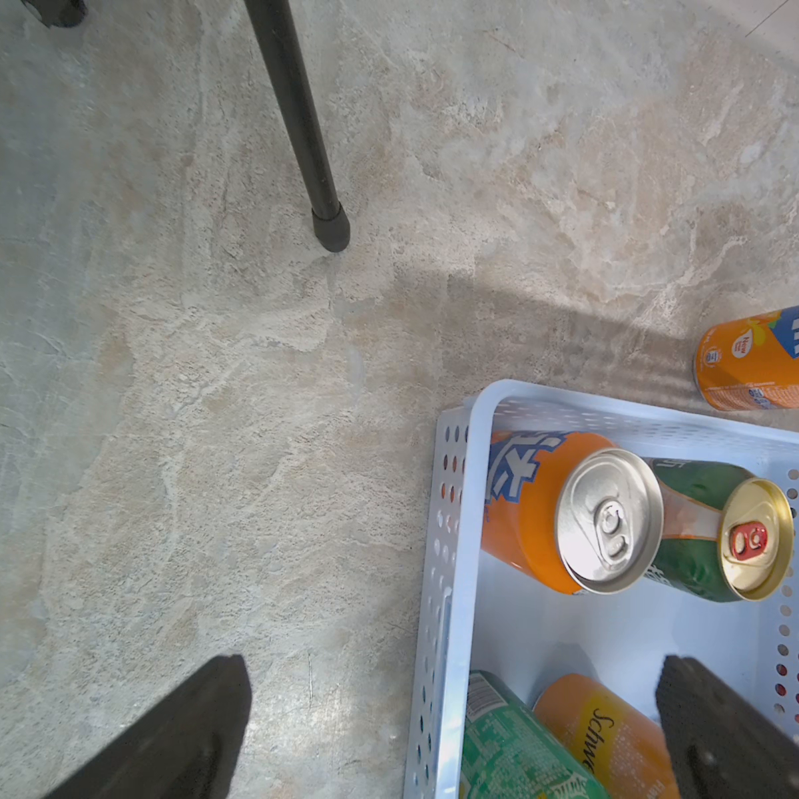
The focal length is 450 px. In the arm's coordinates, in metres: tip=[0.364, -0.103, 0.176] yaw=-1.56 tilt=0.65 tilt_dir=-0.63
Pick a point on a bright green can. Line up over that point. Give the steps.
Bright green can: pixel (515, 764)
Going straight down, the gripper lands at: (331, 531)
Offset right in the image ≈ 0.067 m
Offset up in the image ≈ -0.086 m
Image right, in the arm's axes = (cos(yaw), sin(yaw)) = (cos(-1.56), sin(-1.56)) = (0.011, -1.000)
Image up, in the arm's axes = (-sin(yaw), cos(yaw)) = (1.000, 0.011)
Move = offset right × image right + offset up × image up = 0.067 × (0.011, -1.000) + (-0.086) × (1.000, 0.011) = (-0.085, -0.068) m
Goal = tip + move = (0.364, -0.103) + (-0.085, -0.068) = (0.279, -0.171) m
Length of the move = √((-0.085)² + (-0.068)²) = 0.109 m
Lined up before moving (within 0.02 m)? 0.109 ≥ 0.02, so no
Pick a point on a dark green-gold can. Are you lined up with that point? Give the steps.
Dark green-gold can: pixel (724, 556)
Going straight down, the gripper lands at: (331, 531)
Offset right in the image ≈ 0.155 m
Offset up in the image ≈ -0.003 m
Image right, in the arm's axes = (cos(yaw), sin(yaw)) = (cos(-1.56), sin(-1.56)) = (0.011, -1.000)
Image up, in the arm's axes = (-sin(yaw), cos(yaw)) = (1.000, 0.011)
Move = offset right × image right + offset up × image up = 0.155 × (0.011, -1.000) + (-0.003) × (1.000, 0.011) = (-0.001, -0.155) m
Goal = tip + move = (0.364, -0.103) + (-0.001, -0.155) = (0.363, -0.258) m
Length of the move = √((-0.001)² + (-0.155)²) = 0.155 m
Lined up (within 0.02 m)? 0.155 ≥ 0.02, so no
